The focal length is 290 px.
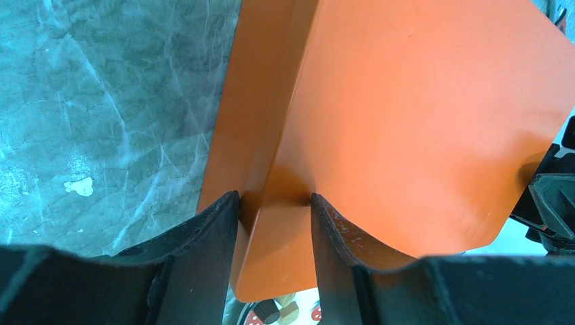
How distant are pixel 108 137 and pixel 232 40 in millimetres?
80

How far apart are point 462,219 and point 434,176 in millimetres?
91

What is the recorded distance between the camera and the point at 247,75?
14.6cm

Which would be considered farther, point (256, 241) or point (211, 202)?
point (211, 202)

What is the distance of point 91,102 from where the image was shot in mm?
132

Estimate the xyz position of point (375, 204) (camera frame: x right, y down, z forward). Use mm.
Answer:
(56, 25, 183)

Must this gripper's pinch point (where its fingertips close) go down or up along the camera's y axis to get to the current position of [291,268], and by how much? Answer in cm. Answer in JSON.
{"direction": "down", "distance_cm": 4.2}

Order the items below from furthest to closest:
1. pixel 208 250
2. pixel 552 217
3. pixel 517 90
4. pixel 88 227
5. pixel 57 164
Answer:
1. pixel 552 217
2. pixel 517 90
3. pixel 88 227
4. pixel 57 164
5. pixel 208 250

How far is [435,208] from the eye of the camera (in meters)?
0.229

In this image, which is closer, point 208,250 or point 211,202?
point 208,250

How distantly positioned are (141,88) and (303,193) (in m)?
0.094

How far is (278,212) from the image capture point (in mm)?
143

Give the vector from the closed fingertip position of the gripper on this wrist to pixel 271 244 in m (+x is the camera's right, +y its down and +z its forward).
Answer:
(-0.002, 0.024, 0.001)

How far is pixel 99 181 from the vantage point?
150 millimetres

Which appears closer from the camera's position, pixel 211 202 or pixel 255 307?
pixel 211 202

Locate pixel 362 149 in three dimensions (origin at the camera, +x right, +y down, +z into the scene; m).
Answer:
(0.040, -0.008, 0.154)

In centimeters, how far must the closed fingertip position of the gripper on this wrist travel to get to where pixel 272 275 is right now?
4.6

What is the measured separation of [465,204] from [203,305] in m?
0.248

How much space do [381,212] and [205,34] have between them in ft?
0.487

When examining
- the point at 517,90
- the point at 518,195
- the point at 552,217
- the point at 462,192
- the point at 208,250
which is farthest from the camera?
the point at 518,195

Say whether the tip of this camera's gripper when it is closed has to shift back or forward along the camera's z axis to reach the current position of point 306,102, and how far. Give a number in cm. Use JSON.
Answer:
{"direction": "back", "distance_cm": 2.5}

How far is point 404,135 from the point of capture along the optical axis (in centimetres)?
16.8

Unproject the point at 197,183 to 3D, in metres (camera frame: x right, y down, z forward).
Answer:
(-0.057, 0.013, 0.187)

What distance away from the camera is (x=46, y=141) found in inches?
5.06

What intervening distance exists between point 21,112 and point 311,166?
125 mm

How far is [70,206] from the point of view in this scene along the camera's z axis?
14.7 cm

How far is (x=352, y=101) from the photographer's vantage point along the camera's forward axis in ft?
0.448
